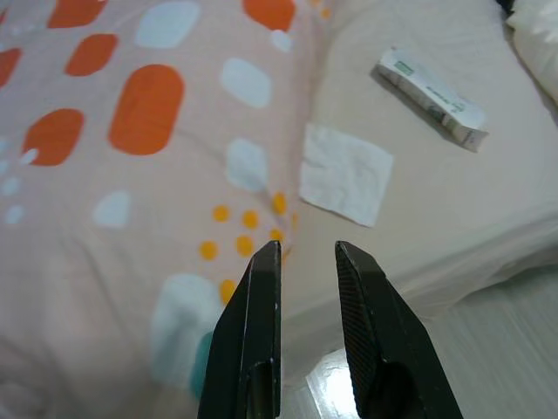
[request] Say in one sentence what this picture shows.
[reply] The picture shows a black two-fingered gripper above a bed with a patterned blanket, a white square of tissue or cloth, and a small box.
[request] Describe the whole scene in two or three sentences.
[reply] A pale bed surface fills most of the view, with a light pinkish blanket patterned in orange, white and yellow shapes spread over the left side. A white square of tissue or cloth and a small white box with green markings lie on the plain part to the right. Two black gripper fingers reach in from the bottom, and a light floor shows at the lower right.
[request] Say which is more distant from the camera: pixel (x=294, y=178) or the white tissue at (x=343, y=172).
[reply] The white tissue at (x=343, y=172)
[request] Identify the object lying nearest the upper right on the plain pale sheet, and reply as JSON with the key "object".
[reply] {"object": "small white box with green markings"}
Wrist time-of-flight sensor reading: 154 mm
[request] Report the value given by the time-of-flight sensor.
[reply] 154 mm
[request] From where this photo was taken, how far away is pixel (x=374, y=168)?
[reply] 39.5 cm
